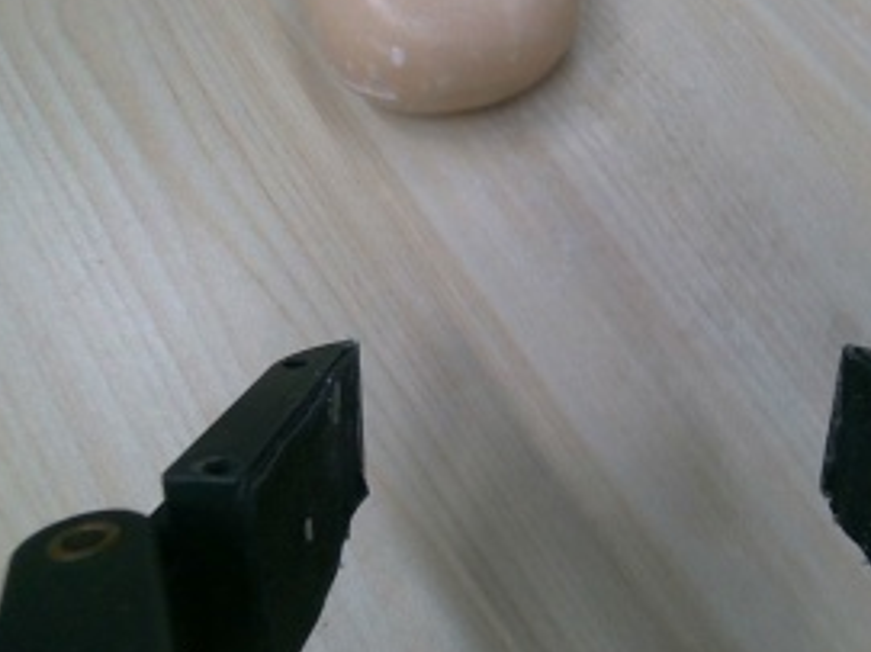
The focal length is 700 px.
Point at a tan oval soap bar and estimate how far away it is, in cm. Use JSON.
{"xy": [445, 24], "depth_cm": 12.0}
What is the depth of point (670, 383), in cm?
13.2
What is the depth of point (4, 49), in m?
0.146
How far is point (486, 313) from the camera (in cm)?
13.5
